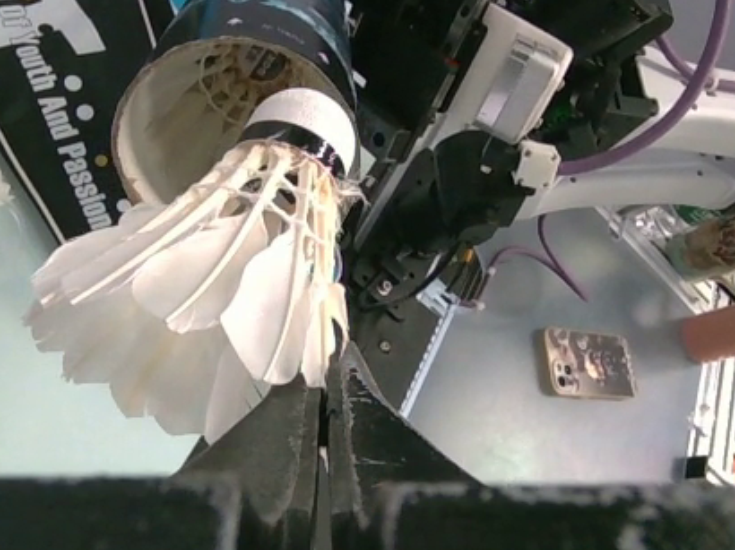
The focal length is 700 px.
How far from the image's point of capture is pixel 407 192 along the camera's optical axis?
26.13 inches

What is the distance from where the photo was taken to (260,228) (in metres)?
0.130

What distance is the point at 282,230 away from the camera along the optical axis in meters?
0.134

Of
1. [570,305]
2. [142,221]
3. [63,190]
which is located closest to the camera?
[142,221]

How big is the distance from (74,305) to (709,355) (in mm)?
954

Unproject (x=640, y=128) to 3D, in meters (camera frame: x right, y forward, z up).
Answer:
(0.187, 0.486, 0.101)

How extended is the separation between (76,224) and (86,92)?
10.6cm

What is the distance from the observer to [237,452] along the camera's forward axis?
0.278 feet

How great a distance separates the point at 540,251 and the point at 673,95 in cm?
35.8

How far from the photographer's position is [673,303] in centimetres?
95.7

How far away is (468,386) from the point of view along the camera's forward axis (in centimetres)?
68.9

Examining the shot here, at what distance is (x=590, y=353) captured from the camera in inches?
31.51

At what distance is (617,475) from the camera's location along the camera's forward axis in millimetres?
775

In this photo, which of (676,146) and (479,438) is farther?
(479,438)

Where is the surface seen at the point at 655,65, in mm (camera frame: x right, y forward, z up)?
(194, 479, 142)

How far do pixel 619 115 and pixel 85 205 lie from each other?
1.220ft

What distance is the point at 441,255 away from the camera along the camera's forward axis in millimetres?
664

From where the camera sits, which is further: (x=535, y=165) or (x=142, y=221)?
(x=535, y=165)

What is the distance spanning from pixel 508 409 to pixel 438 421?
0.095 m

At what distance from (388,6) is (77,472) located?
0.354 meters

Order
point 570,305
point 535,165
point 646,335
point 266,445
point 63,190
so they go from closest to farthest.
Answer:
point 266,445, point 535,165, point 63,190, point 570,305, point 646,335

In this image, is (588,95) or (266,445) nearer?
(266,445)

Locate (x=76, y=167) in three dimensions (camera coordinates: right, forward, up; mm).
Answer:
(-214, 502, 79)
